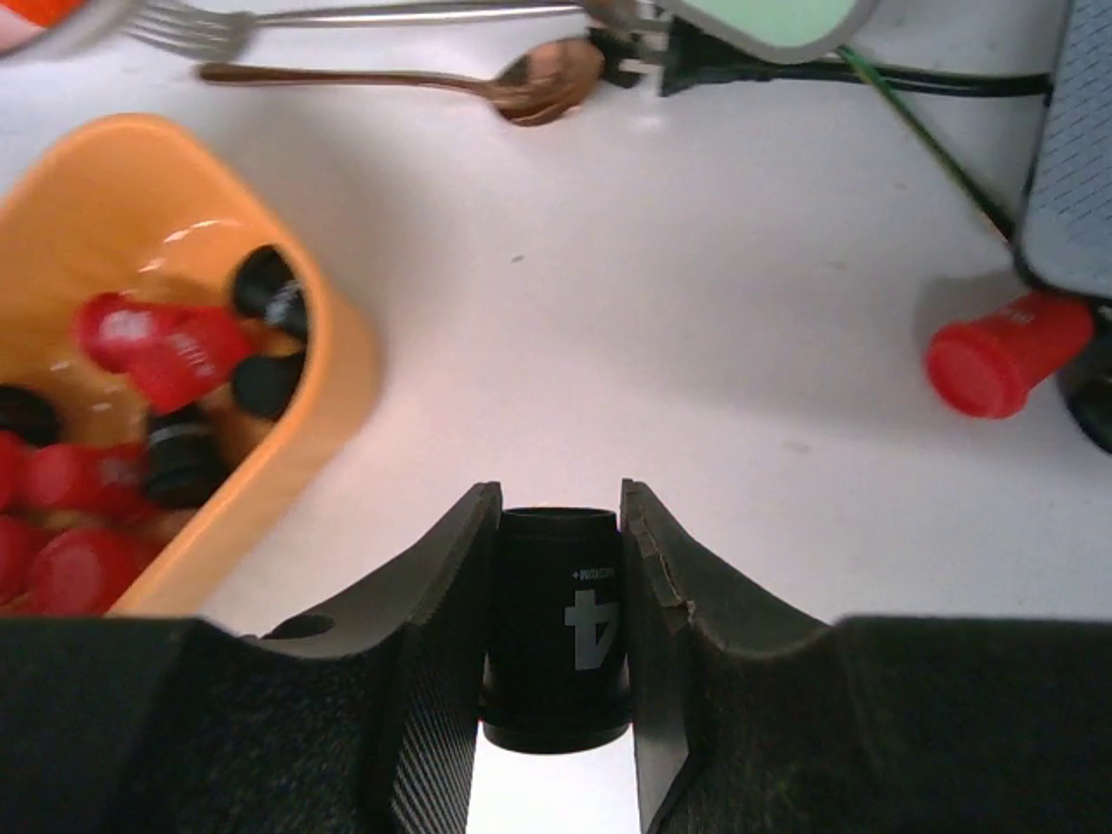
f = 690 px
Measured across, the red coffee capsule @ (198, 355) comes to 27 millimeters.
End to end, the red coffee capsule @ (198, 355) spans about 45 millimeters.
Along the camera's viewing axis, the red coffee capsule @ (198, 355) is 270 millimeters out.
